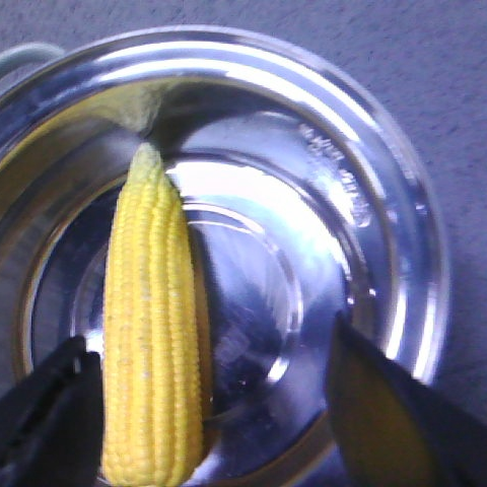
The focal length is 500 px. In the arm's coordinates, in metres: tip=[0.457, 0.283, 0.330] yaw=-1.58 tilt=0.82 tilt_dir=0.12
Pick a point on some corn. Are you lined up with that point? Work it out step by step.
Corn: pixel (151, 374)
Spot straight below the gripper: (255, 424)
Error right in the image ≈ -0.043 m
Error up in the image ≈ 0.019 m
Image right, in the arm's axes = (cos(yaw), sin(yaw)) = (cos(-1.58), sin(-1.58)) = (-0.009, -1.000)
Image up, in the arm's axes = (-sin(yaw), cos(yaw)) = (1.000, -0.009)
Move = error right × image right + error up × image up = -0.043 × (-0.009, -1.000) + 0.019 × (1.000, -0.009) = (0.019, 0.043) m
New position = tip + move = (0.457, 0.283) + (0.019, 0.043) = (0.476, 0.326) m
Length of the move = √(0.019² + 0.043²) = 0.047 m
Lined up (within 0.02 m)? 0.047 ≥ 0.02, so no
